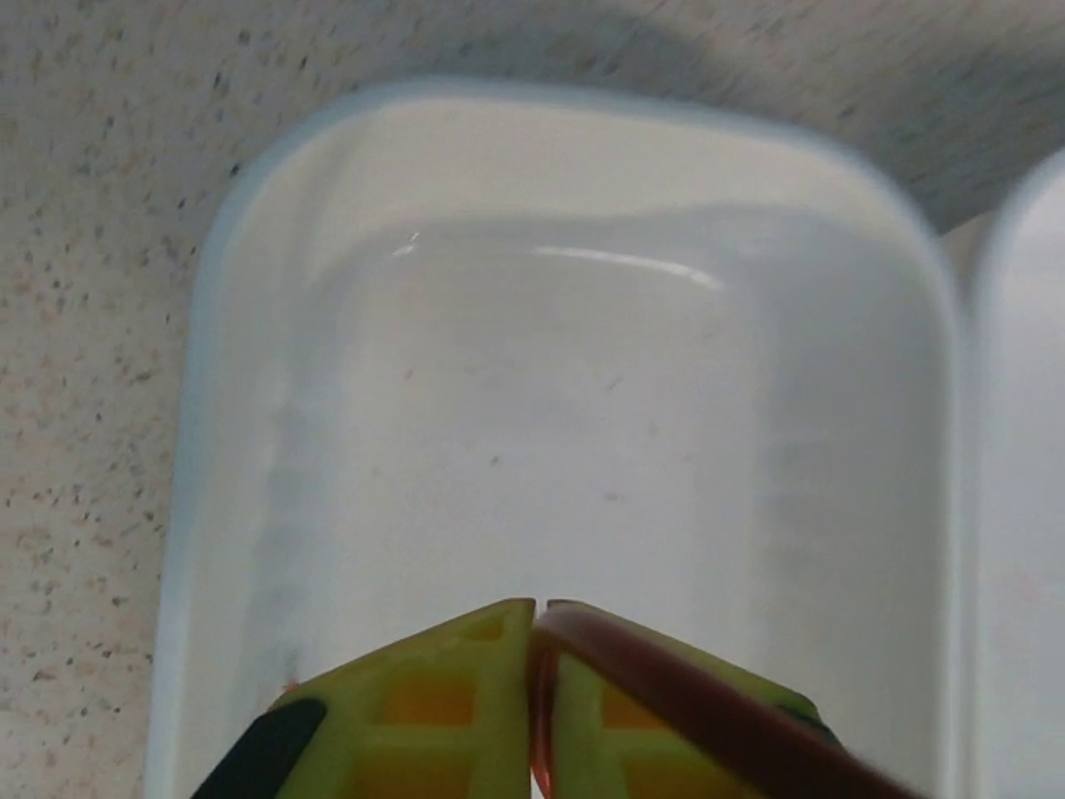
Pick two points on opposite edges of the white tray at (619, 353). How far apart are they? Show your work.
Real size ≈ 16.0 cm
Edges: (180, 440), (959, 437)
Size in pixels = √((959 - 180)² + (440 - 437)²) = 779 px
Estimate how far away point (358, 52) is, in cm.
19.1
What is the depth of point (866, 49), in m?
0.217
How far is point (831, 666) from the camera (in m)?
0.174
